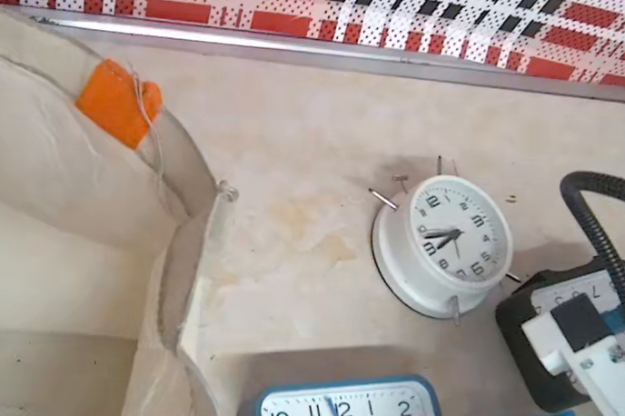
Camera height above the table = 0.448 metres
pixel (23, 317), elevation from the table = 0.020 metres
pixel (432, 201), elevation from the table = 0.044 metres
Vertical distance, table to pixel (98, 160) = 0.177 metres
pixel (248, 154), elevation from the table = 0.000 metres
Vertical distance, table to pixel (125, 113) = 0.209 metres
